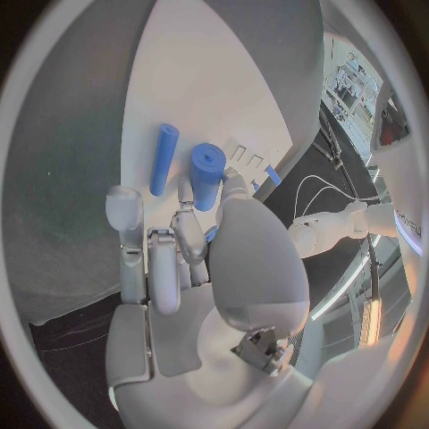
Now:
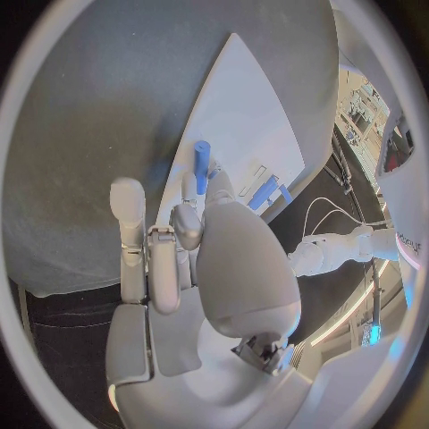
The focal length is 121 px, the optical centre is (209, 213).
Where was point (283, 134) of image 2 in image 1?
[264, 105]
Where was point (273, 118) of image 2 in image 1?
[249, 84]
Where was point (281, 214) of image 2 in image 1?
[271, 196]
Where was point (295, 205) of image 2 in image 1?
[284, 185]
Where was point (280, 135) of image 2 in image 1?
[260, 106]
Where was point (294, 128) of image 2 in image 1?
[277, 98]
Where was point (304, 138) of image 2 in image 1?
[290, 111]
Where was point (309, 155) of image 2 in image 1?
[296, 131]
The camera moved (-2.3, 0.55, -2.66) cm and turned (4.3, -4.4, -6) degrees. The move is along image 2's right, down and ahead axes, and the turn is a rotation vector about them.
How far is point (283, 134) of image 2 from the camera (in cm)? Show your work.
In image 1: (264, 105)
Lens distortion: too large to triangulate
Depth by eye ~ 14.0 cm
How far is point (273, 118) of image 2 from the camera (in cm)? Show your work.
In image 1: (249, 84)
Lens distortion: too large to triangulate
Depth by eye ~ 11.1 cm
